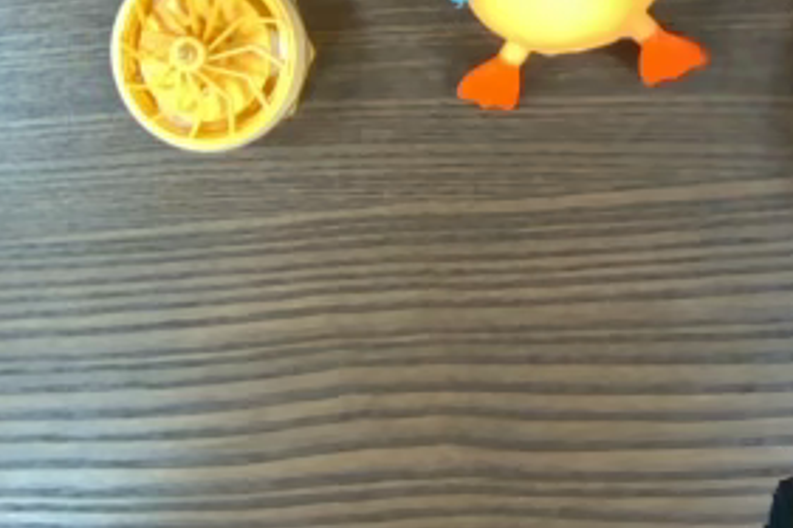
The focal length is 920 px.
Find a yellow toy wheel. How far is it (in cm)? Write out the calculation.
Pixel: (210, 35)
Endpoints: (117, 84), (299, 23)
Size in pixels = √((299 - 117)² + (84 - 23)²) = 192 px
Physical size ≈ 5.1 cm
Depth = focal length · physical size / size in pixels = 920 · 5.1 / 192 = 24.4 cm
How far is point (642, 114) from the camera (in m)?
0.245
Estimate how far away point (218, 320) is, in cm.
27.3
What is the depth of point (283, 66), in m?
0.234
